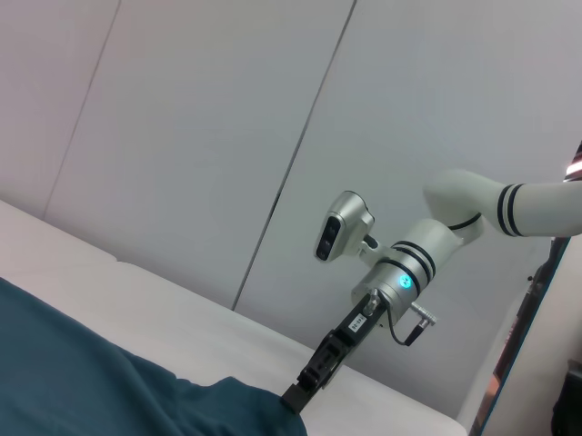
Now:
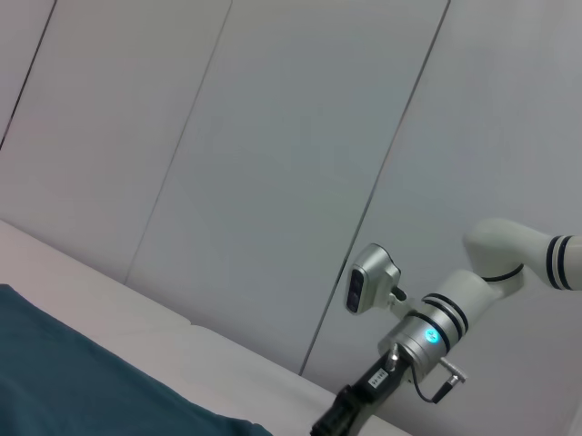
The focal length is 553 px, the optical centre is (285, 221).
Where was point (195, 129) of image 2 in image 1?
[117, 51]
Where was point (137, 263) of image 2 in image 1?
[56, 197]
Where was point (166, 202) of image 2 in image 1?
[86, 131]
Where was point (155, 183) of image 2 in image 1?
[74, 109]
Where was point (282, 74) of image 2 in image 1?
out of view
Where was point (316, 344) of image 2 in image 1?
[248, 280]
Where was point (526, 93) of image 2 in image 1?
[465, 23]
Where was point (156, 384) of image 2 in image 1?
[75, 323]
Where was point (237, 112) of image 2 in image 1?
[164, 33]
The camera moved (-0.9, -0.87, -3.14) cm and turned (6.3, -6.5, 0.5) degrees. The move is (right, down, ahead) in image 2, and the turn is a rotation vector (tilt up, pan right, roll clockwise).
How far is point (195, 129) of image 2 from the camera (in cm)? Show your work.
In image 1: (117, 51)
Lens distortion: small
Corrected for the turn = (117, 51) rotated by (-6.3, 6.5, -0.5) degrees = (186, 120)
Shift in x = 186 - 195 = -9 px, too small to triangulate
Estimated depth ≈ 104.3 cm
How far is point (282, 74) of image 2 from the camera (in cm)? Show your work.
In image 1: out of view, so can't triangulate
Estimated depth ≈ 99.2 cm
